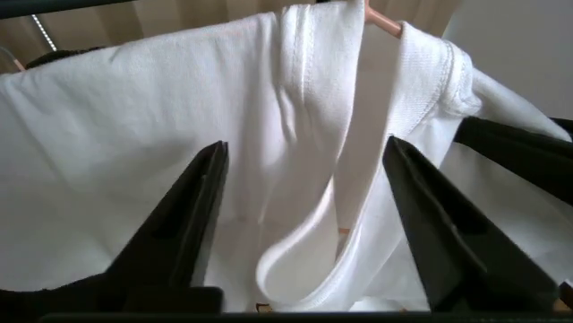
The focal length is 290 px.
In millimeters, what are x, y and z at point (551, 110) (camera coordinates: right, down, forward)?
(913, -175, 984)

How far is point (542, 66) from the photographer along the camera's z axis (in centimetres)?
96.9

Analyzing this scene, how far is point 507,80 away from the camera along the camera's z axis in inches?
42.18

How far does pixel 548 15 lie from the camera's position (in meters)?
0.906

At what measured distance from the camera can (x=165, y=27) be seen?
2.089 ft

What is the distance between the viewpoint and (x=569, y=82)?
0.919 meters

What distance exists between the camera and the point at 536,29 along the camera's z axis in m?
0.944

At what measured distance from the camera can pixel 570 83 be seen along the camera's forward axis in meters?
0.917

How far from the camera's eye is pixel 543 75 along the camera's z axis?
97.3 cm

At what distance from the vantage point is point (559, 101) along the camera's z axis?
96.0 centimetres
